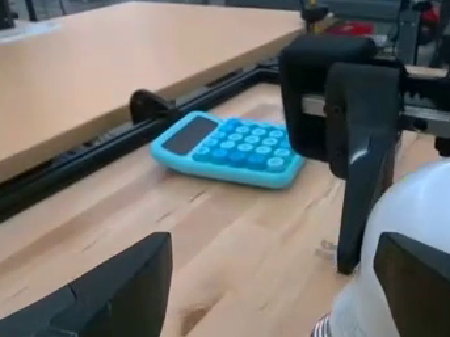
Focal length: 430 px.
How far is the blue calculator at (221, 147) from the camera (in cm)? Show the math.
Real span ≈ 15.9 cm
Opposite edges: (159, 137), (304, 161)
Span in pixels = √((304 − 159)² + (161 − 137)²) = 147 px
Distance from the camera = focal length × real span / span in pixels = 430 × 15.9 / 147 = 46.5 cm
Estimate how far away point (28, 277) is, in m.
0.33
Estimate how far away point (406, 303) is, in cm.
9.4
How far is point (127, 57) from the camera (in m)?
0.83
